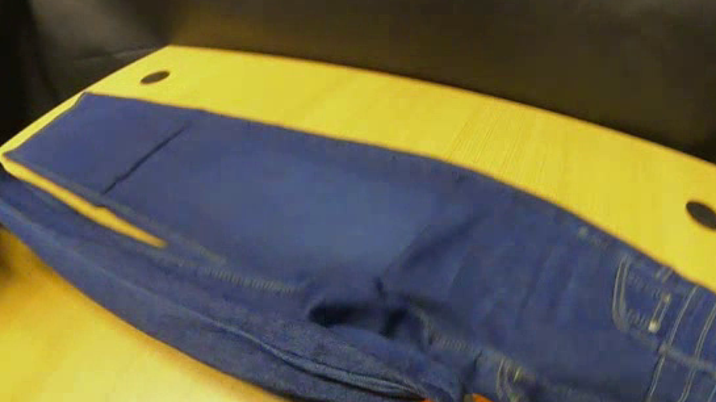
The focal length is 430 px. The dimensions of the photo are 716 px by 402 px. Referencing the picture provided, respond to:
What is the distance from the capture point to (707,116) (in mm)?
437

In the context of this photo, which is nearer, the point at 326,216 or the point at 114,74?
the point at 326,216

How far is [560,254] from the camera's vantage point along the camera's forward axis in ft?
1.055

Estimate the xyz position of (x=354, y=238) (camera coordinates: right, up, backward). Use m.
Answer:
(-0.004, -0.034, -0.340)

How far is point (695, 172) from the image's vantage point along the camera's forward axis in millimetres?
442

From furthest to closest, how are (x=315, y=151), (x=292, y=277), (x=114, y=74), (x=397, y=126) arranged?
(x=114, y=74)
(x=397, y=126)
(x=315, y=151)
(x=292, y=277)

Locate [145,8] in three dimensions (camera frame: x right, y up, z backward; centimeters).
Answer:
(-43.5, 41.6, -65.6)

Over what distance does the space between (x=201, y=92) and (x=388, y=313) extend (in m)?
0.499

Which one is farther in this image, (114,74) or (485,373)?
(114,74)

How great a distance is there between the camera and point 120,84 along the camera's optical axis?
2.139 feet

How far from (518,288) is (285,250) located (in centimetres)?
18.6

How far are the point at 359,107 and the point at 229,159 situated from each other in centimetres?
20.9

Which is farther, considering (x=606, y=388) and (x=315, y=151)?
(x=315, y=151)

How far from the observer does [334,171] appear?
412mm

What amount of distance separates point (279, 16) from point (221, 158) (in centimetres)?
32.3

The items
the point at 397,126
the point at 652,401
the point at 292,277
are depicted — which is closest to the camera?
the point at 652,401

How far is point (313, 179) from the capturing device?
1.325 feet

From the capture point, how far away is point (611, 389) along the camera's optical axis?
212mm

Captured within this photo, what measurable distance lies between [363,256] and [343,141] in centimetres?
17.8

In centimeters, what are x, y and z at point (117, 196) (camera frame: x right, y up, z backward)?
(-25.7, 1.0, -39.2)

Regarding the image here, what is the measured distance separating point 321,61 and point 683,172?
57.5cm

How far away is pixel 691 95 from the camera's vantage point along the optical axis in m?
0.430

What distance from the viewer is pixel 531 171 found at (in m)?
0.445
